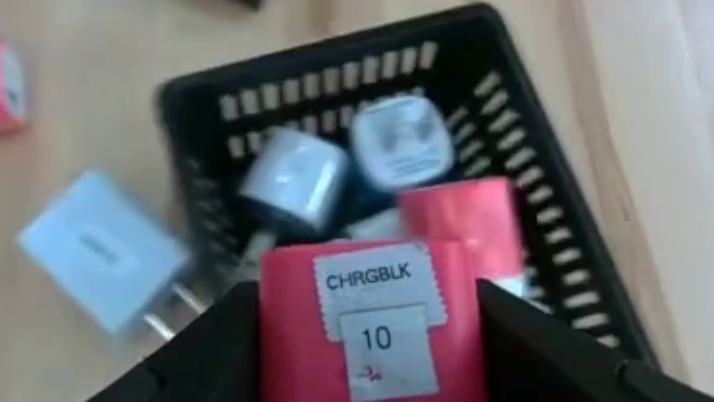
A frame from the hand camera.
Which one's nearer, the spot at pixel (x=559, y=368) or the spot at pixel (x=39, y=324)? Return JSON.
Answer: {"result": "spot at pixel (x=559, y=368)"}
depth of the red charger block at pixel (x=380, y=387)
Give it in millimeters. Return JSON.
Answer: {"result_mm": 86}
Say the depth of the spot at pixel (x=555, y=310). Give it in millimeters. Return JSON.
Answer: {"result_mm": 206}
How far apart, point to point, are the spot at pixel (x=555, y=310) and the red charger block at pixel (x=380, y=387)? Give it in millimeters. Return JSON.
Answer: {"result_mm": 135}
So how far is the spot at pixel (x=77, y=283) from the spot at pixel (x=281, y=208)? Give it in millimeters. Return JSON.
Answer: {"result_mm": 69}
Give the depth of the spot at pixel (x=281, y=208) relative to the camera. Give it in millimeters. Return JSON.
Answer: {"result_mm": 198}
i need the depth for the spot at pixel (x=256, y=75)
Give it in millimeters. Return JSON.
Answer: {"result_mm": 191}
